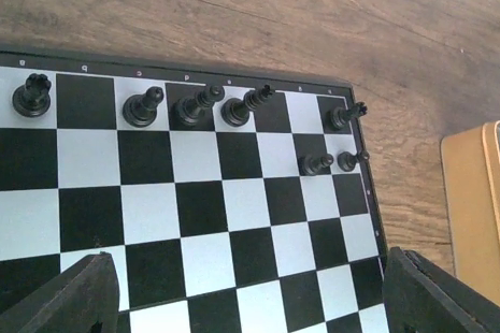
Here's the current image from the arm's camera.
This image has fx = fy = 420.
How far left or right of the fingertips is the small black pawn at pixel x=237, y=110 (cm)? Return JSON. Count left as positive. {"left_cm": 0.9}
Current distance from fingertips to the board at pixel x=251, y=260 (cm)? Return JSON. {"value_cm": 16.9}
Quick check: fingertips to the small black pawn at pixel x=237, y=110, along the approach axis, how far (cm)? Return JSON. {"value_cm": 17.8}
